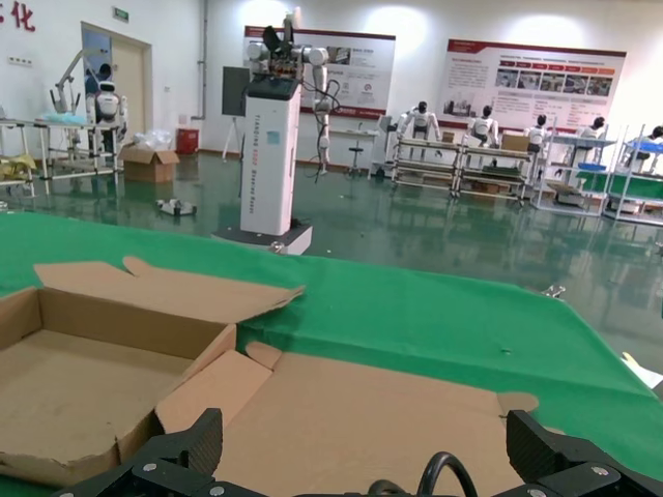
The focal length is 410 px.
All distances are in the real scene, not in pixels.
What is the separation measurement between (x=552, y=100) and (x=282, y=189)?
5.137 meters

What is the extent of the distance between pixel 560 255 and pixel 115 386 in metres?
4.095

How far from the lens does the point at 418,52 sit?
6082 mm

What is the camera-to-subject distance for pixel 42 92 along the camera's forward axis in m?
4.861

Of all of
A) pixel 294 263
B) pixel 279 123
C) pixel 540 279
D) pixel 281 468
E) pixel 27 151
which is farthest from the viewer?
pixel 27 151

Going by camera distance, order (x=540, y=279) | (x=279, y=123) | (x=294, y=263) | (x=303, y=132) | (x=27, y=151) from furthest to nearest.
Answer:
1. (x=303, y=132)
2. (x=27, y=151)
3. (x=540, y=279)
4. (x=279, y=123)
5. (x=294, y=263)

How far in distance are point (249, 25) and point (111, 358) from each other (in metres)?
7.054

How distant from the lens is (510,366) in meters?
0.492

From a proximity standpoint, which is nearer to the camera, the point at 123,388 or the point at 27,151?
the point at 123,388

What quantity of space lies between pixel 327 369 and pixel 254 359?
0.268ft

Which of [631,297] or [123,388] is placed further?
[631,297]

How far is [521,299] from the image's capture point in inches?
27.10

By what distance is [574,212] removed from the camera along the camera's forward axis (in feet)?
17.956

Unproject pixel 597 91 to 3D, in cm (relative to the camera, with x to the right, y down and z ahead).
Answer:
(376.2, -227.9, 573.1)

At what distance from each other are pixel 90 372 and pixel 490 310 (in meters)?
0.549

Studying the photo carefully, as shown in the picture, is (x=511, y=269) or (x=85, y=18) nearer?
(x=511, y=269)

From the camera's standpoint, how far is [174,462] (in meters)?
0.108

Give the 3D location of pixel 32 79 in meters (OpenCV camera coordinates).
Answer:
(-3.535, -2.019, 4.709)

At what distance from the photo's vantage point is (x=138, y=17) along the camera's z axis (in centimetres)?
578.5

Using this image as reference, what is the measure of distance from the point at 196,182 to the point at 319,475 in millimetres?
5438

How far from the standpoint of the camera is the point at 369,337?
1.752 feet

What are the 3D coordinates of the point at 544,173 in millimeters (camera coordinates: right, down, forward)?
(2947, -1087, 5644)

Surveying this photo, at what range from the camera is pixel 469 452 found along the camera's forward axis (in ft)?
1.120
